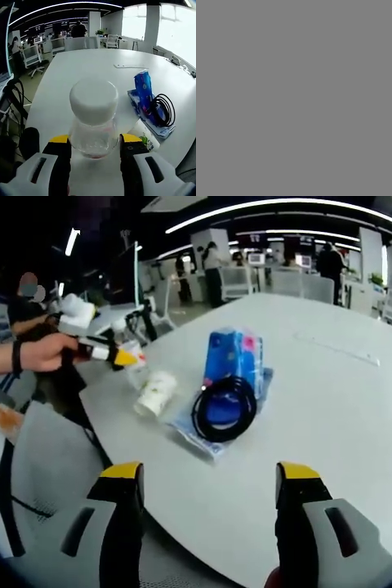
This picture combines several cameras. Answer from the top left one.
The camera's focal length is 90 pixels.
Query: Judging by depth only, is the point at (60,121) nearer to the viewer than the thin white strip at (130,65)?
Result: yes
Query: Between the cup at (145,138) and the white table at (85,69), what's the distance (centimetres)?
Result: Straight line: 43.9 cm.
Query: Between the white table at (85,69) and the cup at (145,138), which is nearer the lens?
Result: I'd say the cup.
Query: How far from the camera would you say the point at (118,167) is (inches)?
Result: 5.5 in from the camera.
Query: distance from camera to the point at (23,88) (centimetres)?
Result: 157.8 cm.
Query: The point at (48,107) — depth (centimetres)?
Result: The depth is 25.8 cm.
